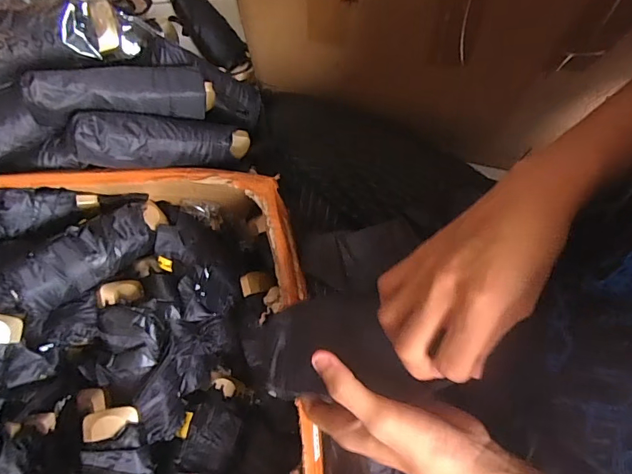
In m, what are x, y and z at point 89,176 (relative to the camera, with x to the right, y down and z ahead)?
(-0.231, -0.062, 0.453)

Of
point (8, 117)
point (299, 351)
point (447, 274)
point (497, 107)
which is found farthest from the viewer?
point (497, 107)

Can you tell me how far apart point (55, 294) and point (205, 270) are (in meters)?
0.147

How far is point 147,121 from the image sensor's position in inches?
16.73

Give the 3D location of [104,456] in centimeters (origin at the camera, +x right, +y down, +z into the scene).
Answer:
(-19.5, 20.2, 40.6)

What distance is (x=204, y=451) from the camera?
465 mm

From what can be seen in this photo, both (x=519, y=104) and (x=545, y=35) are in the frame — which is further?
(x=519, y=104)

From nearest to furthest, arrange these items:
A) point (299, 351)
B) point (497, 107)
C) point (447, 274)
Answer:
point (447, 274) → point (299, 351) → point (497, 107)

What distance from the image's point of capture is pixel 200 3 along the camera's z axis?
69.4 cm

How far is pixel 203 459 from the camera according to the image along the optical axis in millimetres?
462

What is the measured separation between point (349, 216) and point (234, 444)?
278 millimetres

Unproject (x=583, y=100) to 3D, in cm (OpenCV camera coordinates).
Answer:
(27.7, -14.1, 45.9)

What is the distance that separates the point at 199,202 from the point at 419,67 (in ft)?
0.956

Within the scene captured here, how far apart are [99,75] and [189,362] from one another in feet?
0.998

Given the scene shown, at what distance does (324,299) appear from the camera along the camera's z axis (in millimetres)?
355

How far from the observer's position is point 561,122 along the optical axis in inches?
19.65

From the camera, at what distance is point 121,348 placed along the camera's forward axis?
17.72 inches

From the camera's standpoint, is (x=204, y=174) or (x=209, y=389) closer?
(x=204, y=174)

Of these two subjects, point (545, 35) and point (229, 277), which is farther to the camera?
point (229, 277)

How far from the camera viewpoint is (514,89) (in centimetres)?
46.5

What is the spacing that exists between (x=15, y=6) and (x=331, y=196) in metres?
0.357

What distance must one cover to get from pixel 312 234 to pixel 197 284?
142 mm

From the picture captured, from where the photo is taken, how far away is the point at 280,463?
45.9 cm
